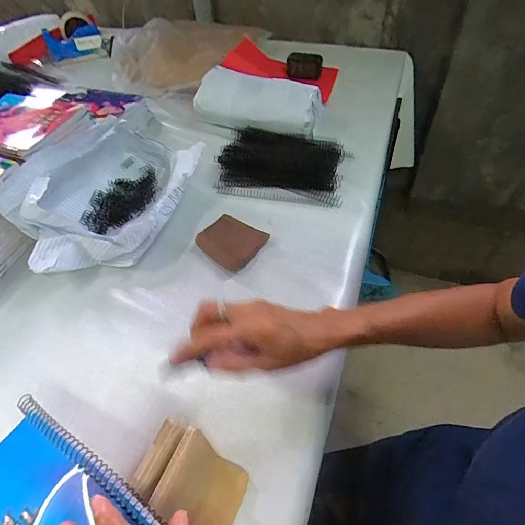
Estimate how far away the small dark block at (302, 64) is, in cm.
93.2
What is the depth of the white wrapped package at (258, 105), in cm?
72.2
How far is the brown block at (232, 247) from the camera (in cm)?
54.5
